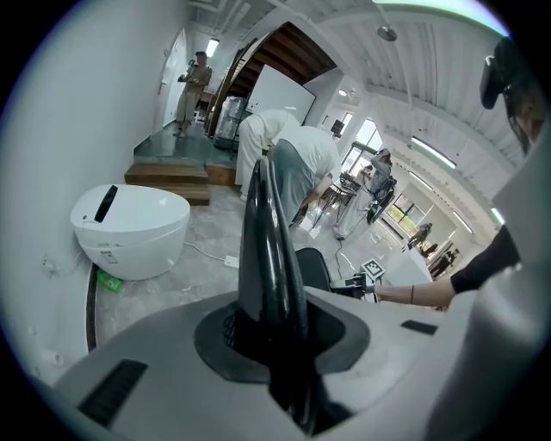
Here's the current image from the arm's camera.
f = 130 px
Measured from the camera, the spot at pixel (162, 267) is 25 inches away.
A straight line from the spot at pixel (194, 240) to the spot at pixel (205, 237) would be 4 inches long.
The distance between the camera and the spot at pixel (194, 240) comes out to 39 inches.
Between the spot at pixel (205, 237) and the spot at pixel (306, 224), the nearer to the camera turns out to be the spot at pixel (205, 237).
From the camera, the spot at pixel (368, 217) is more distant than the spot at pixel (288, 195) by 42 inches.
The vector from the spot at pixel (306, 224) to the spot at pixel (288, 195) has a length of 43 inches.
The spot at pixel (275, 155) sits 37 inches from the camera.
